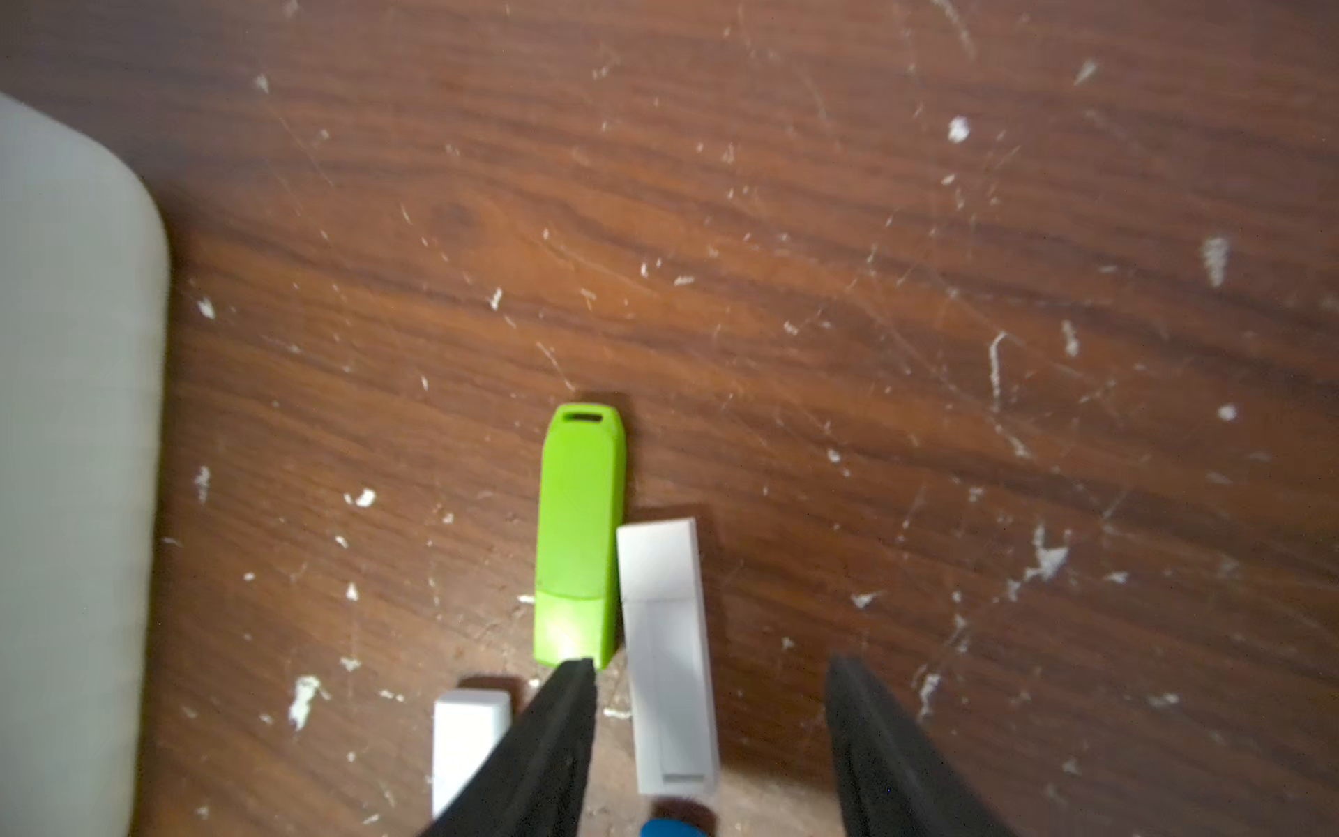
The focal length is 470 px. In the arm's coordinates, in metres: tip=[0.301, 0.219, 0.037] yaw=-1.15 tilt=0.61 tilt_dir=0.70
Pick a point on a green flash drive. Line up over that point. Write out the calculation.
Green flash drive: at (583, 469)
Where the gripper would land: (723, 659)
Offset right in the picture ~ -0.034 m
Offset up in the picture ~ 0.042 m
Picture right, in the arm's axes = (cos(yaw), sin(yaw)) = (cos(-1.15), sin(-1.15)) = (0.408, -0.913)
Picture up, in the arm's axes = (-sin(yaw), cos(yaw)) = (0.913, 0.408)
Move = offset right * picture right + offset up * picture up = -0.034 * (0.408, -0.913) + 0.042 * (0.913, 0.408) = (0.024, 0.048) m
New position = tip + move = (0.301, 0.219) + (0.024, 0.048) = (0.325, 0.267) m
Distance to move = sqrt(0.024**2 + 0.048**2) = 0.054 m
Lined up already (within 0.02 m)? 0.054 >= 0.02, so no
